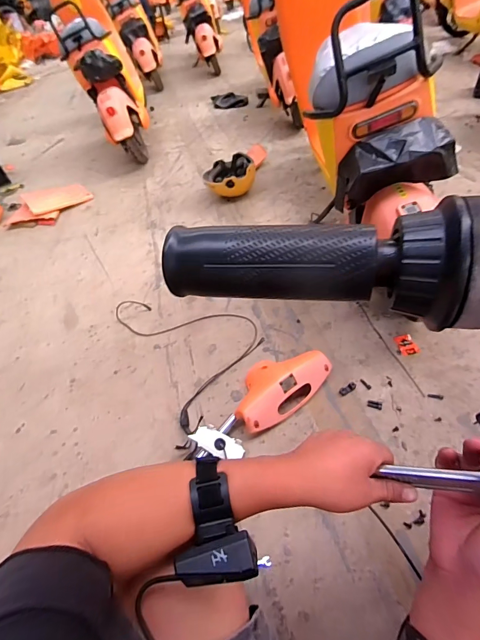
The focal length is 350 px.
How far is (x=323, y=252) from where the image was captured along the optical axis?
0.15 m

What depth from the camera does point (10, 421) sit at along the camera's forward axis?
1022 millimetres

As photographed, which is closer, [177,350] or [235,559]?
[235,559]

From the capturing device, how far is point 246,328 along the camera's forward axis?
117.7cm

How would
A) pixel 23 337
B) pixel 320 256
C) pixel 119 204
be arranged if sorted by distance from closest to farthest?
pixel 320 256
pixel 23 337
pixel 119 204

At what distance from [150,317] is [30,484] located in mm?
607

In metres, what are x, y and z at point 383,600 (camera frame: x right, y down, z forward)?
(0.276, 0.540, 0.671)

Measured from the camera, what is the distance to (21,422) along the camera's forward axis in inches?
40.01

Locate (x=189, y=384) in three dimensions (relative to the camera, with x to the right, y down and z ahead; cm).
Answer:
(-15.2, 19.4, 105.0)

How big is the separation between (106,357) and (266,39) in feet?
6.87

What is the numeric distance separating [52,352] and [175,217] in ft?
2.86

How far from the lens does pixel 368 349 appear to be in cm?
108.9

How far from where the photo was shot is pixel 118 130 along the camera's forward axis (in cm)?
195.0

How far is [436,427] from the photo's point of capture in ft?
2.96

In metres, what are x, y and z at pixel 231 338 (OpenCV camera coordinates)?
(-0.029, 0.061, 1.159)

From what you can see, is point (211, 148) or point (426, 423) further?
point (211, 148)

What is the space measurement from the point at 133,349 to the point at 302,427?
0.61 meters

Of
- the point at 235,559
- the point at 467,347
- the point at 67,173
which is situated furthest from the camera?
the point at 67,173

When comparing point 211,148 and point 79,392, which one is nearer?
point 79,392

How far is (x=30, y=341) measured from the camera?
1265 millimetres

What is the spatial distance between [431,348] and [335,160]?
0.63 metres

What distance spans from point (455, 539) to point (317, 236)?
366 millimetres

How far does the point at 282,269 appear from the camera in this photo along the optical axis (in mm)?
154
